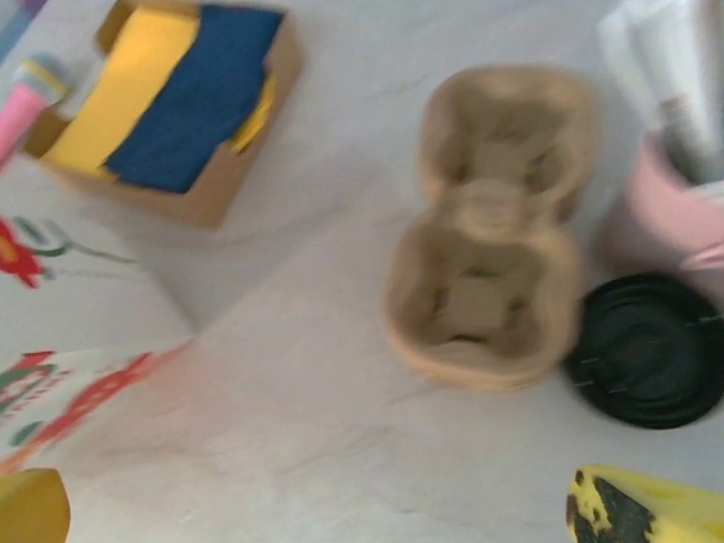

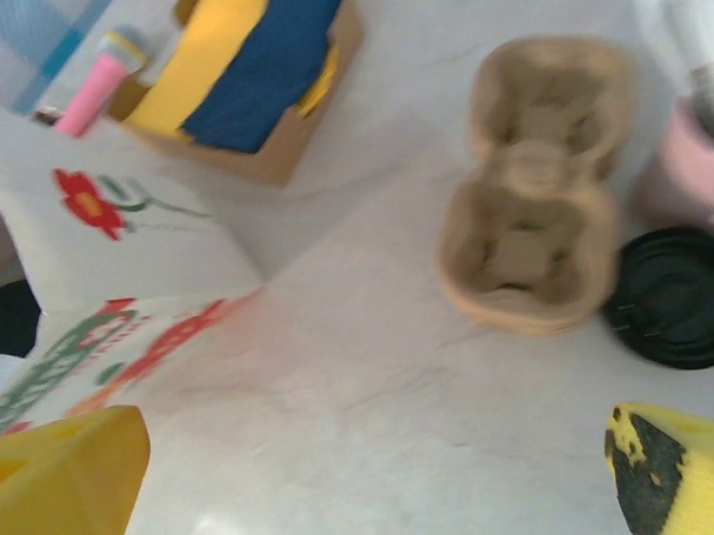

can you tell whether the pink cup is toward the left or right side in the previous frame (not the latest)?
right
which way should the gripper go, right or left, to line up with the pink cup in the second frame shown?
right
